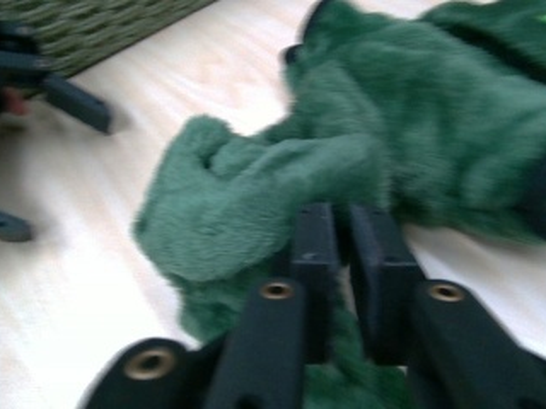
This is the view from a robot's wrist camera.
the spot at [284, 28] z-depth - 28.1 centimeters
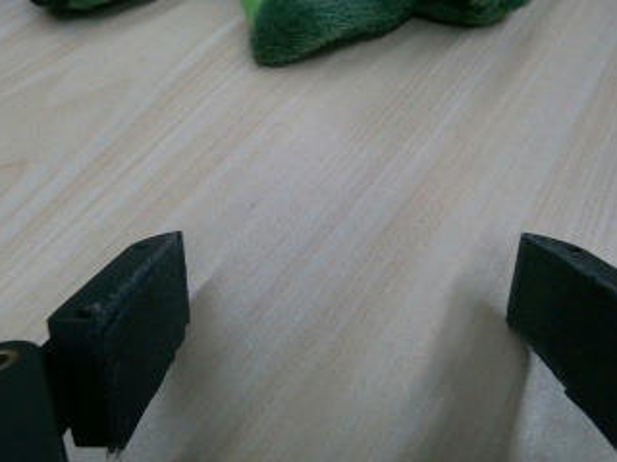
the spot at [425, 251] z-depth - 11.2 centimeters
